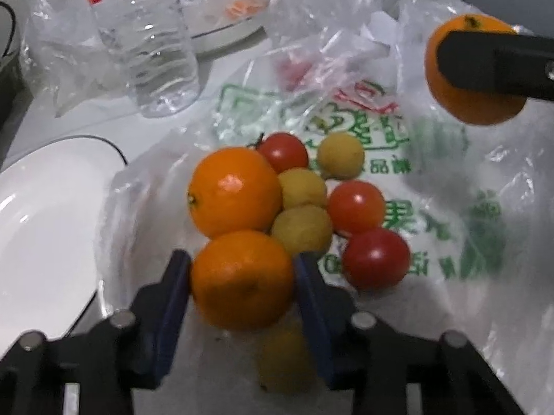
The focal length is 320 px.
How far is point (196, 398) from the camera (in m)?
0.101
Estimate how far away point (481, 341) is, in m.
0.088
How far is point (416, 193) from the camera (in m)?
0.148
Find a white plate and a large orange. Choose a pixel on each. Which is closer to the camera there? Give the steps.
White plate: at (17, 268), depth ≈ 16.1 cm
Large orange: at (241, 273), depth ≈ 10.2 cm
Comparison: 10.2 < 16.1
Closer to the camera: large orange
